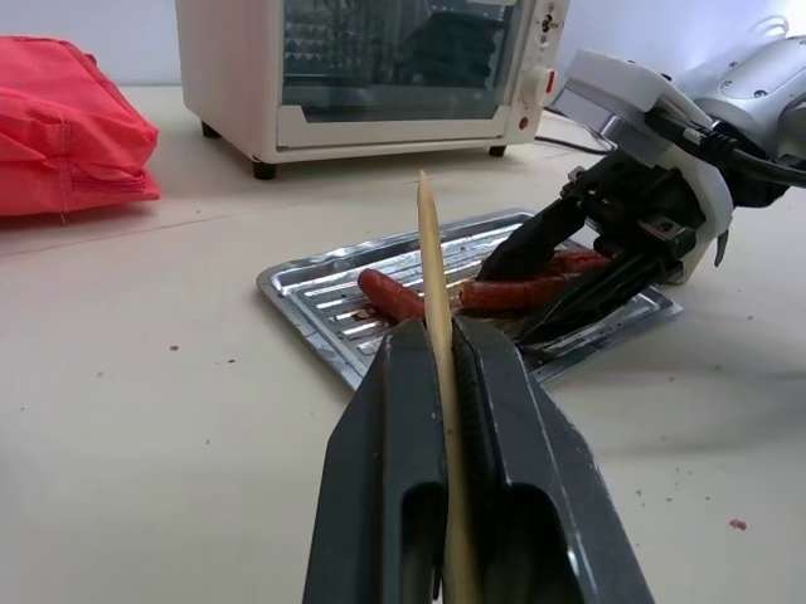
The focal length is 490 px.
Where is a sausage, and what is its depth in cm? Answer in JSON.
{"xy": [384, 292], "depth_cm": 25.7}
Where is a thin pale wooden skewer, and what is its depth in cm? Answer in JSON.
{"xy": [462, 584], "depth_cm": 6.4}
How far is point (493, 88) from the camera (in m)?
0.491
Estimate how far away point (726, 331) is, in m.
0.291
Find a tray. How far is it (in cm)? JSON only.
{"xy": [315, 292], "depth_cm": 27.1}
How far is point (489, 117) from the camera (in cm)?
50.9
